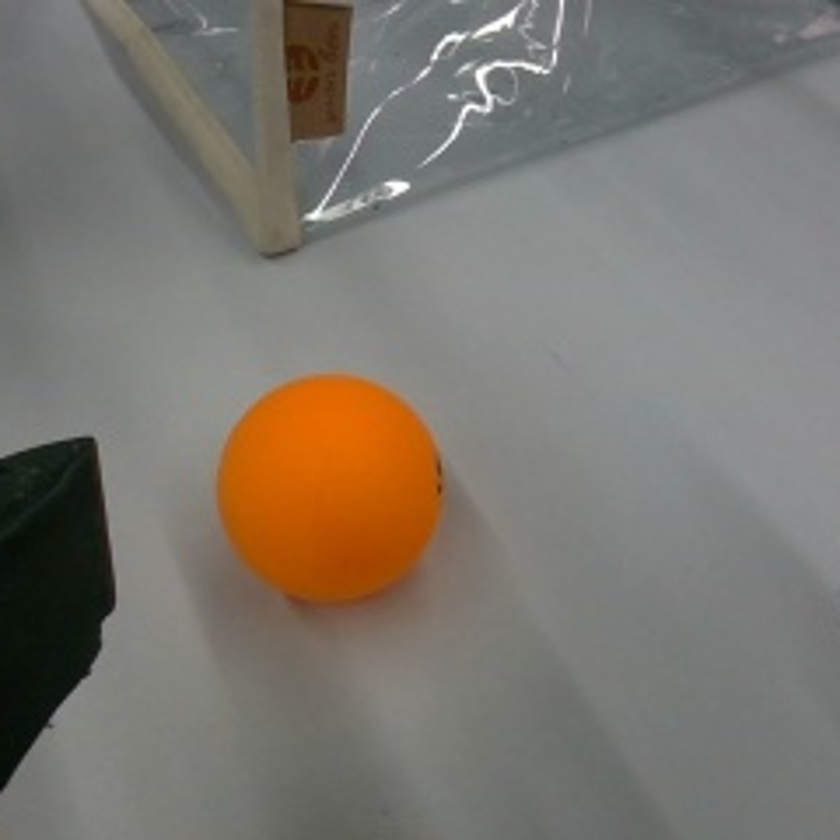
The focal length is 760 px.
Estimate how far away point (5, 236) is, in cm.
20.5
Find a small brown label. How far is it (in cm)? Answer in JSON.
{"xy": [327, 50], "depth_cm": 18.2}
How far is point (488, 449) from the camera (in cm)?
16.6
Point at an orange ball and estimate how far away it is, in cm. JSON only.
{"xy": [327, 470], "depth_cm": 12.0}
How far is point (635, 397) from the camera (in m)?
0.174
